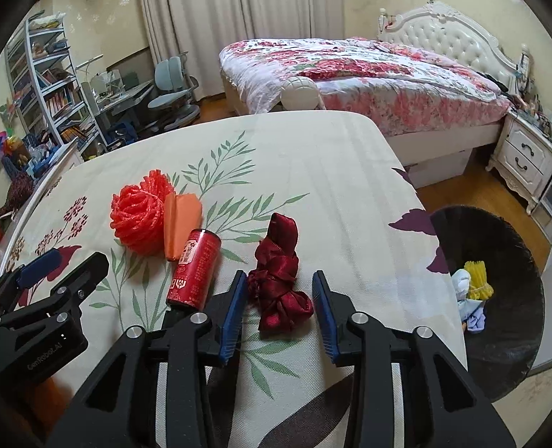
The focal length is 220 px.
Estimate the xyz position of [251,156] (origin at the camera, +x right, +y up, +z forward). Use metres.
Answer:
(-0.027, 0.073, 0.228)

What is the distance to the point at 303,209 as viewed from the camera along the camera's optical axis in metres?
0.171

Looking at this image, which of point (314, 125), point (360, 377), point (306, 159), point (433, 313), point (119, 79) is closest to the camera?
point (360, 377)

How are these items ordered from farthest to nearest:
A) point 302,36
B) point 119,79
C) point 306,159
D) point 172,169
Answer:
point 302,36 → point 119,79 → point 172,169 → point 306,159

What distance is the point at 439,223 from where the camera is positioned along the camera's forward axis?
0.232 m

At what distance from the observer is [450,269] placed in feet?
0.843

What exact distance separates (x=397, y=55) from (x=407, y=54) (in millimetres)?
413

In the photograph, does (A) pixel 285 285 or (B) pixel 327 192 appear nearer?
(A) pixel 285 285

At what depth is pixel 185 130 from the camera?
31.3cm

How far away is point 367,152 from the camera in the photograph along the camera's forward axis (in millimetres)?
217

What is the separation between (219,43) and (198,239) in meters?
2.815

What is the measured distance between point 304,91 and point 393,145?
447 millimetres

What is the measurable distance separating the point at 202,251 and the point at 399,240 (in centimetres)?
13.6

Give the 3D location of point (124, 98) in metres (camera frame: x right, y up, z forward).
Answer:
(-1.365, 1.116, 1.371)

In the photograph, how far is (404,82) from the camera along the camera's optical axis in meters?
0.520

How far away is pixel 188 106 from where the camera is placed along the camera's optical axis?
2.088 metres

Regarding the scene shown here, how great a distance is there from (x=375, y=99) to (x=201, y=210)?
23.98 inches

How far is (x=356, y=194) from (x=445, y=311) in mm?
119

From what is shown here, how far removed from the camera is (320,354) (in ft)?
0.336

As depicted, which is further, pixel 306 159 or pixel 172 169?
pixel 172 169

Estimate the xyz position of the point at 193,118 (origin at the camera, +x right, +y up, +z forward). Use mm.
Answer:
(-877, 1114, 2009)

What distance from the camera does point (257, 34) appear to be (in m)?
1.900

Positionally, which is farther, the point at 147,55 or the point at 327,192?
the point at 147,55
